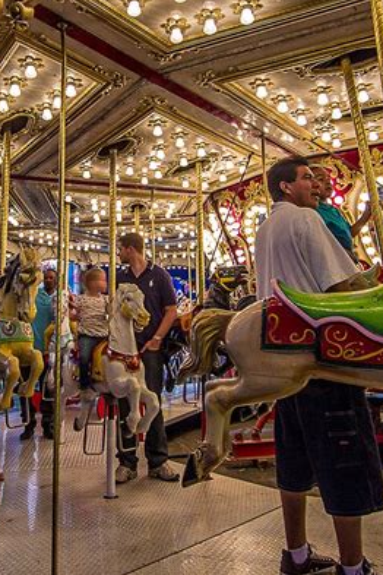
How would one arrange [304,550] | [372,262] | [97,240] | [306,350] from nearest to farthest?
[306,350] → [304,550] → [372,262] → [97,240]

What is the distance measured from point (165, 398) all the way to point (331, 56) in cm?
587

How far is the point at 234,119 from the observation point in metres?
6.85

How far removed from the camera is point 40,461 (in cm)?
482

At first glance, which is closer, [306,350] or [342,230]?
[306,350]

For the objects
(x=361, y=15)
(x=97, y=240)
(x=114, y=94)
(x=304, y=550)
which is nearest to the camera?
(x=304, y=550)

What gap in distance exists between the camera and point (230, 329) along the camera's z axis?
7.72 ft

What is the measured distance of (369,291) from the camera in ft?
7.24

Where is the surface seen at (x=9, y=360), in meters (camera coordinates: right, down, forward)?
(-1.13, 0.45, 3.61)

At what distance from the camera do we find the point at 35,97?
5858mm

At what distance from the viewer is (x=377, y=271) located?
2762 mm

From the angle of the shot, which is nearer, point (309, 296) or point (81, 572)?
point (309, 296)

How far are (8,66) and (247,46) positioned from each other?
7.29 ft

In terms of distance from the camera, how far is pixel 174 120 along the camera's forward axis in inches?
265

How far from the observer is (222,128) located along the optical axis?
7.14 metres

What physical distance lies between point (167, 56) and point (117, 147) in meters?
2.50

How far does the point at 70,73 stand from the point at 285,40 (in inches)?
80.4

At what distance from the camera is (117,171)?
8876mm

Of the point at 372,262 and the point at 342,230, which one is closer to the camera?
the point at 342,230

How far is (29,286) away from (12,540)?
1432mm

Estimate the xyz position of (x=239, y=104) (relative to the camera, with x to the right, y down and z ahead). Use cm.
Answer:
(54, -206, 640)

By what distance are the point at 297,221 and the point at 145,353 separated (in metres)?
2.29

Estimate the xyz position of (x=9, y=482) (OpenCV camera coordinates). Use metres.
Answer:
(-1.28, 1.35, 4.20)
